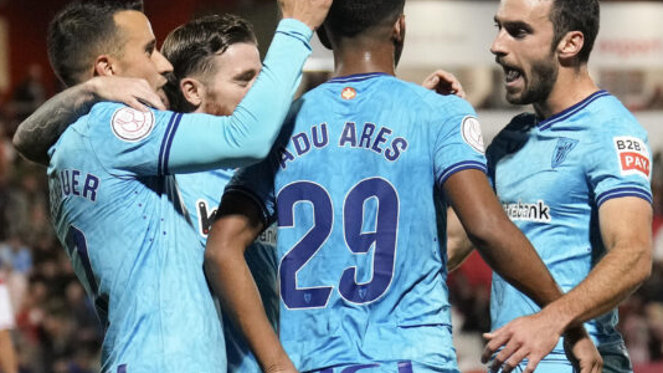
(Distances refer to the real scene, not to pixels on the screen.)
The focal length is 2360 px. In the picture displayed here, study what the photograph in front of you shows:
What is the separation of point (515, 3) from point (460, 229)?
84 centimetres

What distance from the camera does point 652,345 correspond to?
110ft

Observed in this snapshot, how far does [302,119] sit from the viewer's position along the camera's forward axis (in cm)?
642

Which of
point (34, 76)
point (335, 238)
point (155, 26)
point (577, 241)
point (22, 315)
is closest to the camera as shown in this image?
point (335, 238)

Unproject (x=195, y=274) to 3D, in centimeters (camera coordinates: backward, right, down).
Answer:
(-678, -39, 25)

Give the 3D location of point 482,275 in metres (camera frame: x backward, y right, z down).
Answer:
(-34.37, 2.20, 1.29)

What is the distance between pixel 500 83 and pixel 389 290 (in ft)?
123

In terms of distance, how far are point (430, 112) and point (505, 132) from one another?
5.90 feet

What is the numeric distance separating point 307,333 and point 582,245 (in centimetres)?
145

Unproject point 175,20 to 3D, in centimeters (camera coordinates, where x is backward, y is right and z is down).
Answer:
(-4998, -330, -351)

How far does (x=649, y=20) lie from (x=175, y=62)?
37.6 metres

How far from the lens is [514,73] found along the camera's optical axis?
7.79m

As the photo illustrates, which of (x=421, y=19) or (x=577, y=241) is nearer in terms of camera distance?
(x=577, y=241)

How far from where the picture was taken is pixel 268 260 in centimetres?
746

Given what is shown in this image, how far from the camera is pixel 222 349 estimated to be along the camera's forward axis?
6.81 meters

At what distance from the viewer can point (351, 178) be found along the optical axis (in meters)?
6.24

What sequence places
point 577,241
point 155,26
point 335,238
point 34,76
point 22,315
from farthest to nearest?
point 155,26, point 34,76, point 22,315, point 577,241, point 335,238

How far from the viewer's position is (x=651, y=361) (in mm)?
32886

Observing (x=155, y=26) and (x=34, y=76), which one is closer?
(x=34, y=76)

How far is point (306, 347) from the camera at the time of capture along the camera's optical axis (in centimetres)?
624

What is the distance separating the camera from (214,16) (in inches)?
328

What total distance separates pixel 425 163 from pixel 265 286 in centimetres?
132
